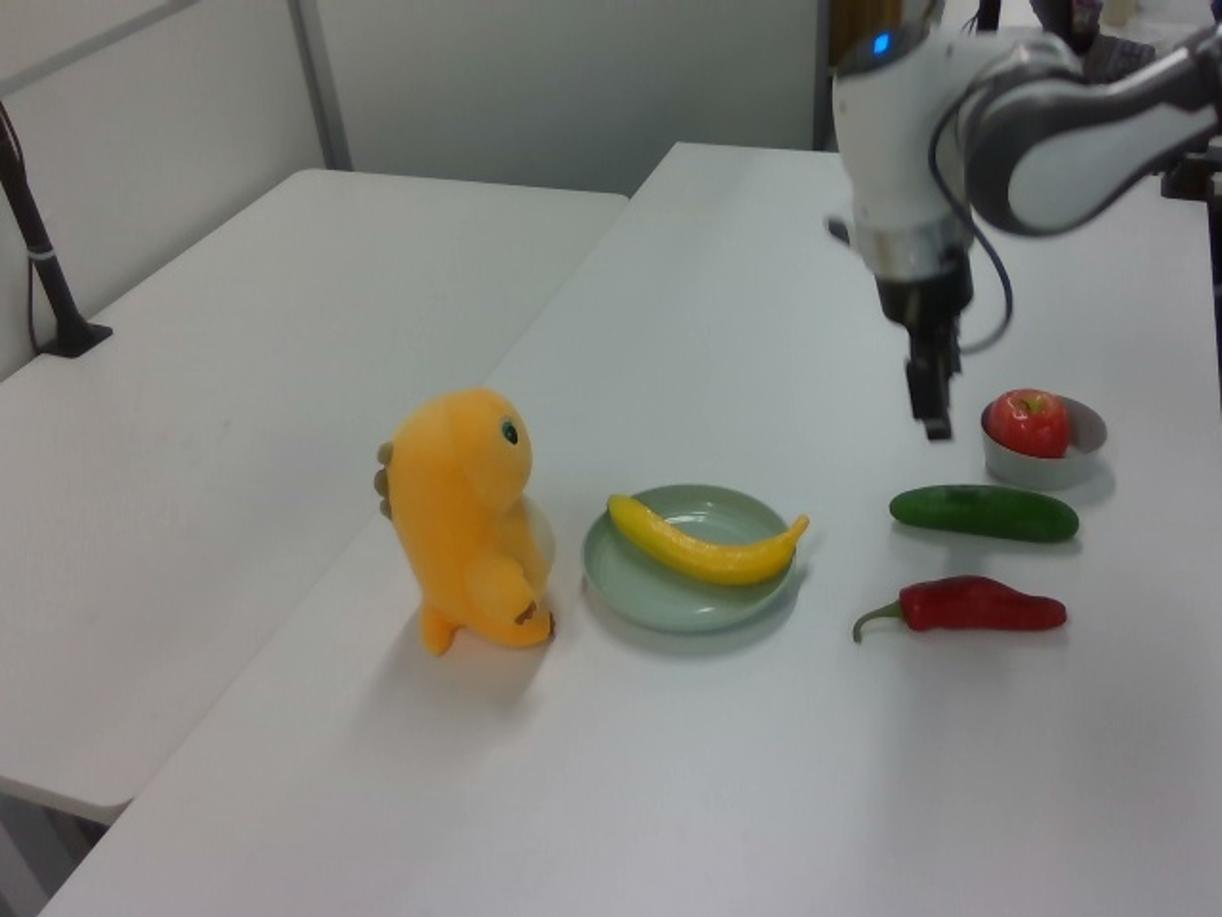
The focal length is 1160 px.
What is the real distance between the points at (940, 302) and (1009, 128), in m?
0.196
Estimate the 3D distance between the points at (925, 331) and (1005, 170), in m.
0.206
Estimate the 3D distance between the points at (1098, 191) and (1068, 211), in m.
0.022
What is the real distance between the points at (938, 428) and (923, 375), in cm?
7.1
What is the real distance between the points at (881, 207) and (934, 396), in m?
0.167
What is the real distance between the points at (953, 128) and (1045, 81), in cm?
8.7
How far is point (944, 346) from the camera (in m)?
0.974
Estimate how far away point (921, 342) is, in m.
0.960
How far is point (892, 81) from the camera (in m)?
0.811
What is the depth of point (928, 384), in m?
0.954
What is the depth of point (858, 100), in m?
0.828
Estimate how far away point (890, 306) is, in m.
0.955
